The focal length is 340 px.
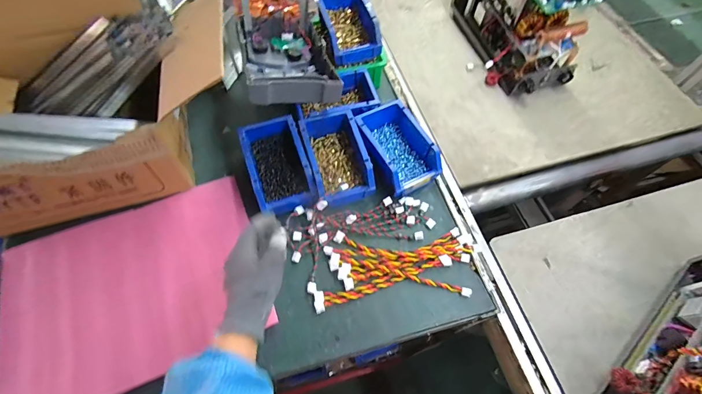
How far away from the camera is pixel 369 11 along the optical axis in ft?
2.185

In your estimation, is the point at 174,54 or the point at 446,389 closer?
the point at 174,54

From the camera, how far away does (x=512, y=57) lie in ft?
2.489

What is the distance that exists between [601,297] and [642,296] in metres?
0.067

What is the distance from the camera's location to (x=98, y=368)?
0.474 meters

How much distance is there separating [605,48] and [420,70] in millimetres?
457

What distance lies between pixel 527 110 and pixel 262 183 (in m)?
0.582

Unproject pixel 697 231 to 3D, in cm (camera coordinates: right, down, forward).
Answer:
(62.8, 6.2, 61.1)

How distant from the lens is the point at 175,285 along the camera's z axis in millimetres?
538

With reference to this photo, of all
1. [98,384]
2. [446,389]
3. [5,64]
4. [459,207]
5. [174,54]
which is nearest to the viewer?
[98,384]

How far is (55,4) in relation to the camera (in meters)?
0.840

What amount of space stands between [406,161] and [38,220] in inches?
24.83

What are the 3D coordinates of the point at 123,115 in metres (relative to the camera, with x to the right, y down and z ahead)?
(-0.432, -0.154, 0.640)

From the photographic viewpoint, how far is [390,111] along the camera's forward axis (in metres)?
0.660

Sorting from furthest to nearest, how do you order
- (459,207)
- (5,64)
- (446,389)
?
1. (446,389)
2. (5,64)
3. (459,207)

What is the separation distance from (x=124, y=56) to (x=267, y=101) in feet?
0.863

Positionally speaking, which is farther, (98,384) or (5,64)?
(5,64)

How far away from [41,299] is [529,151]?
902 mm

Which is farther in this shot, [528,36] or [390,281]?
[528,36]

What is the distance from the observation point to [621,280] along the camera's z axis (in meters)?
0.566

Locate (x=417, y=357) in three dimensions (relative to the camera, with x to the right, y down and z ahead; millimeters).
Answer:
(228, 552, 1161)

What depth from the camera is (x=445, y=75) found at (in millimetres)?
799

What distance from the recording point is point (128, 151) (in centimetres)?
50.8
